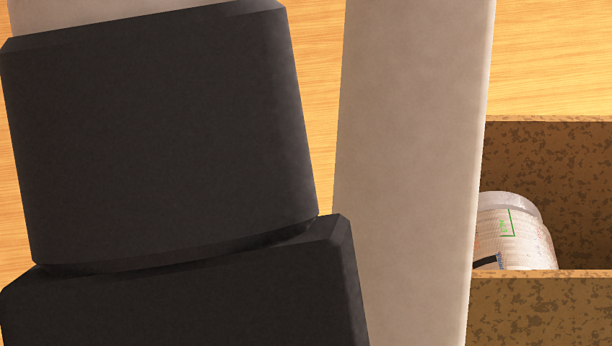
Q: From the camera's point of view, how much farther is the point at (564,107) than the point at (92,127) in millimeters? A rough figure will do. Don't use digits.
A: Three thousand seventy-nine millimetres
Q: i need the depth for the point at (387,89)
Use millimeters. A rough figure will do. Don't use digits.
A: Eight hundred three millimetres
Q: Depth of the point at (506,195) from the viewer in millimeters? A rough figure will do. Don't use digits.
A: One thousand three hundred twenty-one millimetres
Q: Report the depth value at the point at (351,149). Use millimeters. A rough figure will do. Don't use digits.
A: Eight hundred nineteen millimetres
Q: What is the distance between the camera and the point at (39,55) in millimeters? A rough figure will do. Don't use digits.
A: Four hundred sixty-five millimetres
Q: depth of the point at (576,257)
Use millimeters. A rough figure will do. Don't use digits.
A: One thousand three hundred ninety-seven millimetres
